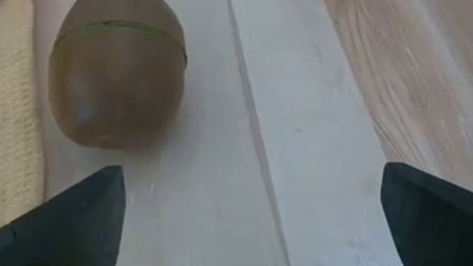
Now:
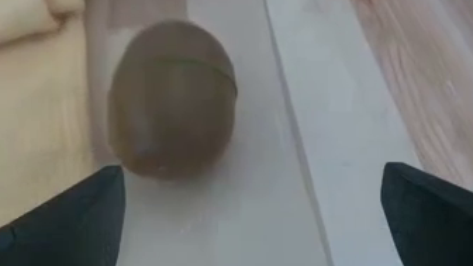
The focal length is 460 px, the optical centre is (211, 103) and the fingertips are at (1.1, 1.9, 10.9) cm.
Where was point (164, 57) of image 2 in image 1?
[110, 21]
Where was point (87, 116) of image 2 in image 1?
[32, 83]
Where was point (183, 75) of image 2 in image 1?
[130, 40]
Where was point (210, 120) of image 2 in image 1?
[157, 88]
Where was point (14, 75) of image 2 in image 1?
out of view
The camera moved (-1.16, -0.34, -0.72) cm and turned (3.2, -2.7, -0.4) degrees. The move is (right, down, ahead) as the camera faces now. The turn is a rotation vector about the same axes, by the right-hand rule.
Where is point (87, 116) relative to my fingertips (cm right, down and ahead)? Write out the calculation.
Match in image 1: (32, 83)
Lens distortion: small
Corrected for the turn = (32, 83) rotated by (-3.2, 2.7, 0.4) degrees = (57, 108)
Disparity in x = 57 − 87 = -30 px
Pixels from centre = 57 − 211 = -154 px
Depth = (focal length × move right − pixels from centre × move ahead) ÷ disparity = (460 × (-1.16) − (-154) × (-0.72)) ÷ (-30) = (-533.6 − 110.88) ÷ (-30) = -644.48 ÷ (-30) = 21.5 cm
Right of the camera = (x − centre x) × depth ÷ focal length = (87 − 211) × 21.5 ÷ 460 = -5.8 cm
Down from the camera = (y − centre y) × depth ÷ focal length = (116 − 103) × 21.5 ÷ 460 = 0.6 cm
Offset = (right, down, depth) − fingertips = (-5.8, 0.6, 21.5) − (1.1, 1.9, 10.9) = (-6.9, -1.3, 10.6) cm
Between the fingers? no
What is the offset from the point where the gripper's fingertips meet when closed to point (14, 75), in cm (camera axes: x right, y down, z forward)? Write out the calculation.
Match in image 1: out of view, so can't triangulate
Estimated depth ≈ 23.1 cm
Right of the camera = (x − centre x) × depth ÷ focal length = (14 − 211) × 23.1 ÷ 460 = -9.9 cm
Down from the camera = (y − centre y) × depth ÷ focal length = (75 − 103) × 23.1 ÷ 460 = -1.4 cm
Offset = (right, down, depth) − fingertips = (-9.9, -1.4, 23.1) − (1.1, 1.9, 10.9) = (-11.0, -3.3, 12.2) cm
Between the fingers? no
